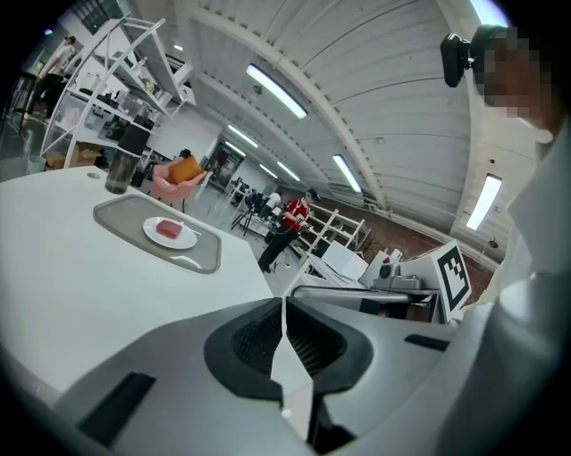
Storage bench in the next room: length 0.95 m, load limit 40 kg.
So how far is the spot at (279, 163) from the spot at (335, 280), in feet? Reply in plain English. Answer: My estimate is 15.1 ft.
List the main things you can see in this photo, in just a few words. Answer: Gripper, table, tray, plate, chair, shelves, people, ceiling lights
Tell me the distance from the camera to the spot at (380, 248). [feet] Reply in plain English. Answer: About 10.2 ft.
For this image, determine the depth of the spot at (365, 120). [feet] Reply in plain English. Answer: It's 5.4 ft away.
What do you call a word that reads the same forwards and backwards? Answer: A word that reads the same in both directions is called a palindrome.
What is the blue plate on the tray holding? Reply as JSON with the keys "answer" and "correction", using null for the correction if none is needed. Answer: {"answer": "a reddish piece that looks like meat", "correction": "the plate is white, not blue"}
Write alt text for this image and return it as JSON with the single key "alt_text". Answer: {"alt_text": "Wide-angle view past a gripper of a white table in a busy workshop, with people and shelving in the background."}
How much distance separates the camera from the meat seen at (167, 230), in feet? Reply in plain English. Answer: I'd estimate 1.0 ft.
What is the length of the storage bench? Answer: The storage bench is 0.95 m long.
